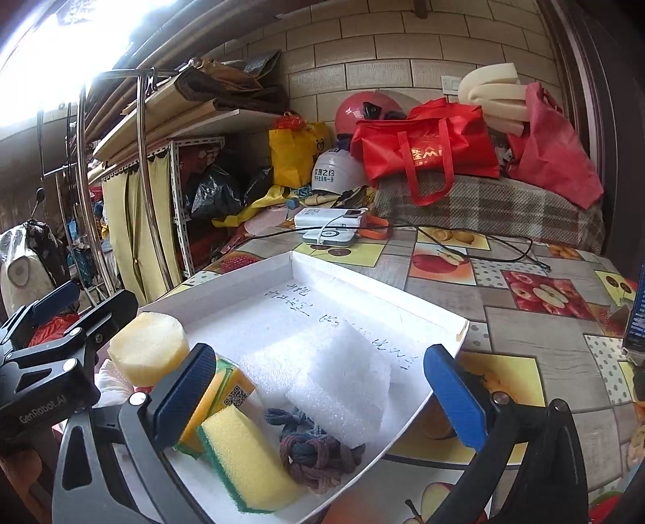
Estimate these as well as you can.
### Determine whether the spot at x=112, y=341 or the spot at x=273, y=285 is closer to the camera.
It looks like the spot at x=112, y=341 is nearer.

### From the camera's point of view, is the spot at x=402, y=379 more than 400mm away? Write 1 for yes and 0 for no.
0

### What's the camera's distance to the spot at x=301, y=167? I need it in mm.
822mm or so.

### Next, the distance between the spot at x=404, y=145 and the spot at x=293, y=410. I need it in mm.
The distance is about 638mm.

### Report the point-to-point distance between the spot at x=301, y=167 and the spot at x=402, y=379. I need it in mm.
It comes to 797mm.

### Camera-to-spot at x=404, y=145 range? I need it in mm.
562mm.

